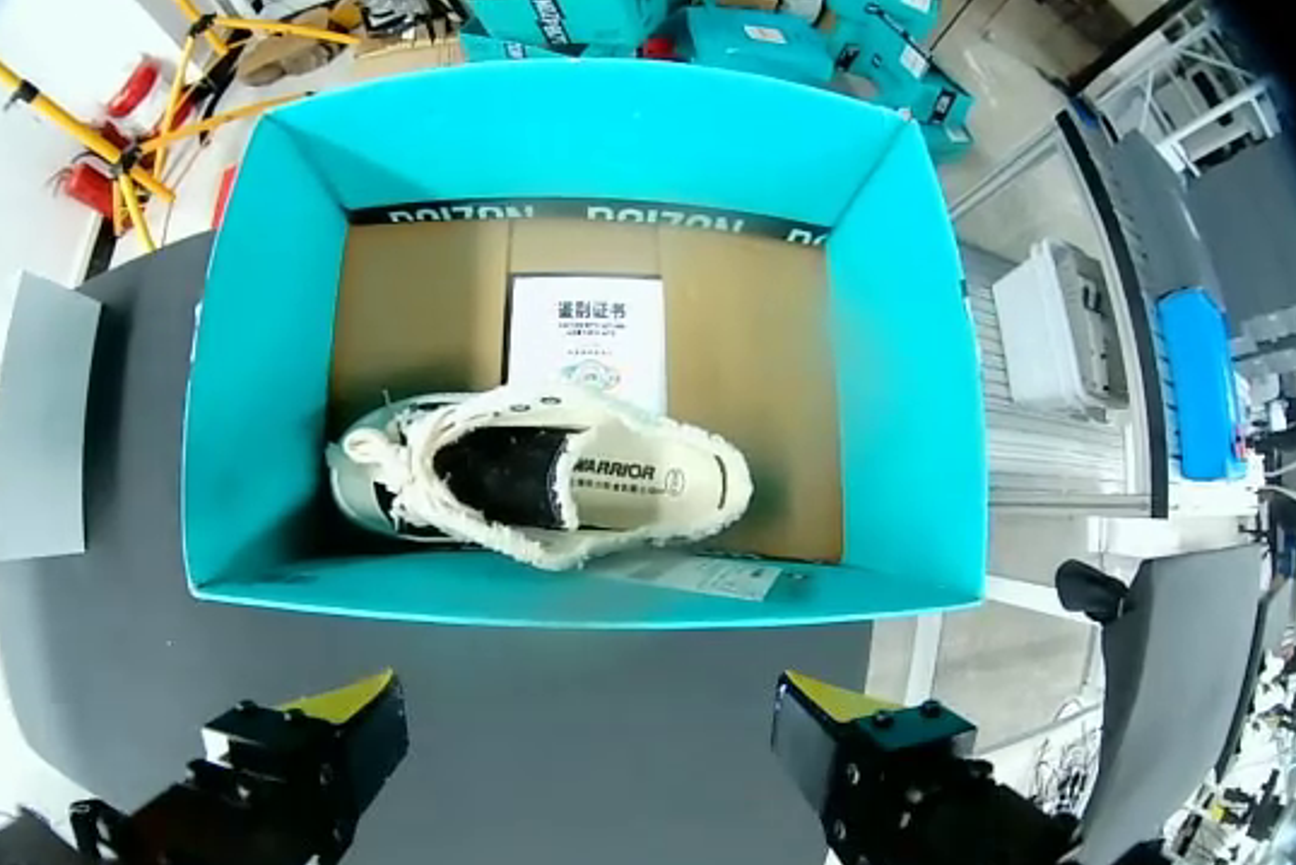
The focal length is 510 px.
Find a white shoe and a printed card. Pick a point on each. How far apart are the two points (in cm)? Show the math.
White shoe: at (543, 478), depth ≈ 26.7 cm
Printed card: at (586, 331), depth ≈ 34.6 cm
Difference in the image plane ≈ 11.2 cm
Depth difference = 34.6 - 26.7 = 7.9 cm
Straight-line distance = √(difference in the image plane² + depth difference²) = √(11.2² + 7.9²) = 13.7 cm
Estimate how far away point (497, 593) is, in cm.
22.1
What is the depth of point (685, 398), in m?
0.347
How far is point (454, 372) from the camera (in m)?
0.345
